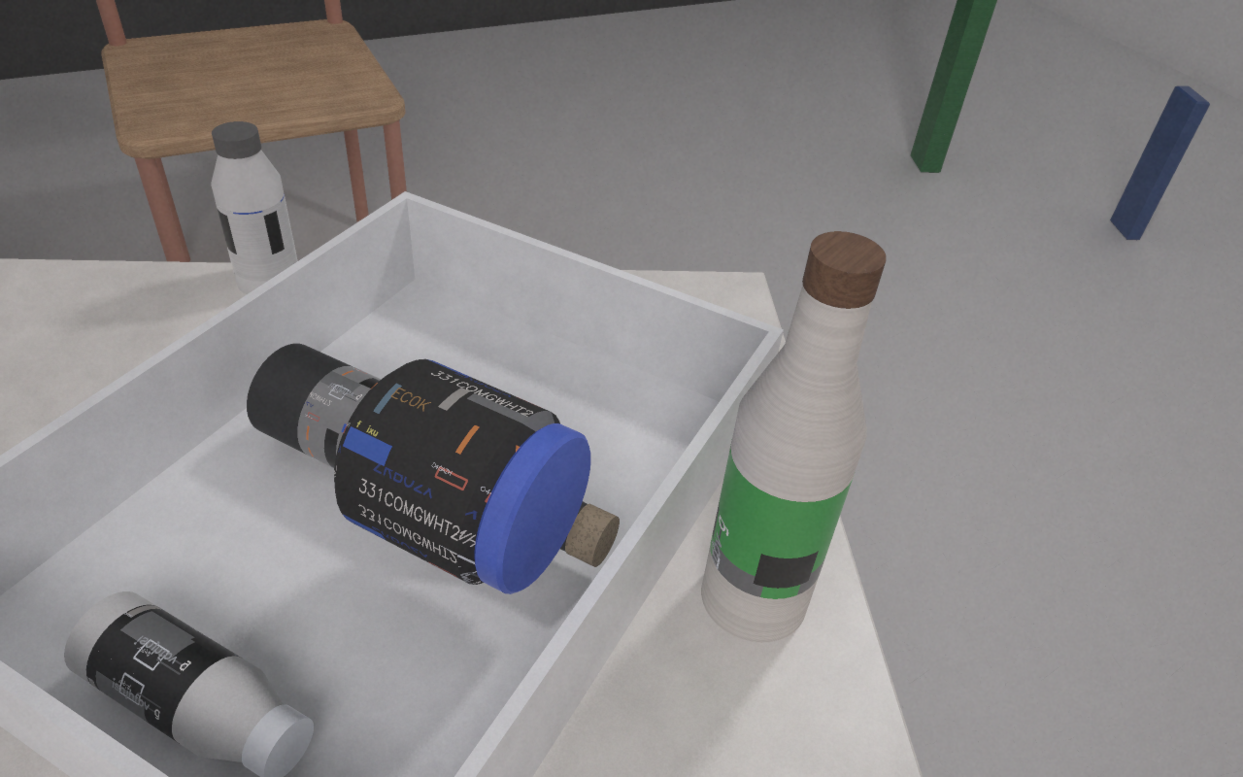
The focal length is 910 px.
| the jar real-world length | 4.7 inches |
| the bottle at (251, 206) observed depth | 25.2 inches |
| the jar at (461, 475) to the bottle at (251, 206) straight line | 13.8 inches |
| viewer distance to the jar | 15.6 inches |
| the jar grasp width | 3.3 inches |
